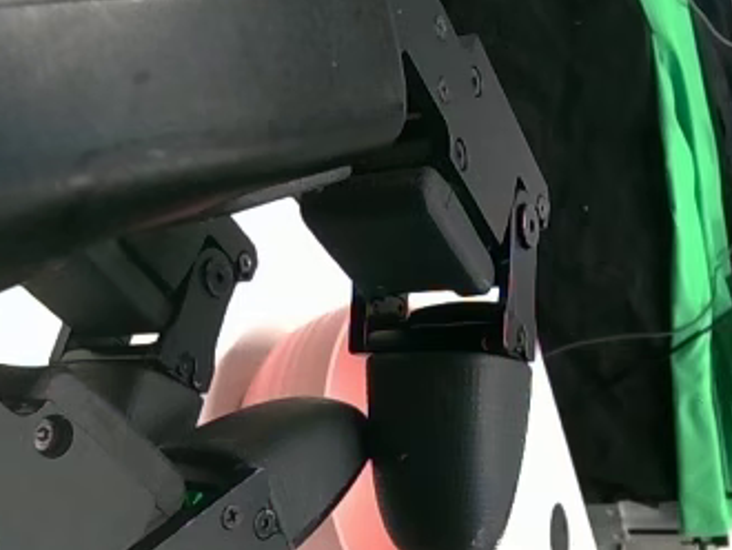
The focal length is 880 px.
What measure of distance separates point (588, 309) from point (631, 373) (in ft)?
0.316

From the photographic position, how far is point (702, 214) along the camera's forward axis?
1.018m

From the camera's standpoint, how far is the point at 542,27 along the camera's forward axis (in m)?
0.918

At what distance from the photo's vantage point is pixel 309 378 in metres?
0.309

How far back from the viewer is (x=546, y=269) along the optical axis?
1.023 metres

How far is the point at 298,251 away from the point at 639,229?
2.194 feet

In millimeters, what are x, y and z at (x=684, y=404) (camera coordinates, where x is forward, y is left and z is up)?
(1022, -381, -155)

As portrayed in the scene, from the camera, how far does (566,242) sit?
3.308 feet

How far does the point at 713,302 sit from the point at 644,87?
27.2 cm

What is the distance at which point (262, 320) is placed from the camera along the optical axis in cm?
36.8

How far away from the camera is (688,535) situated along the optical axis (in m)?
1.102

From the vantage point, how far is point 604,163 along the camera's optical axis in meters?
0.968

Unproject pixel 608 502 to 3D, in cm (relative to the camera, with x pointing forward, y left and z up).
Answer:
(113.1, -32.4, -30.2)

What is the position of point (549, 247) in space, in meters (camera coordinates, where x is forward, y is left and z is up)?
(1.018, -0.212, 0.031)

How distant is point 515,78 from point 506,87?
0.044 ft

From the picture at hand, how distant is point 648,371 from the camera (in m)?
1.021
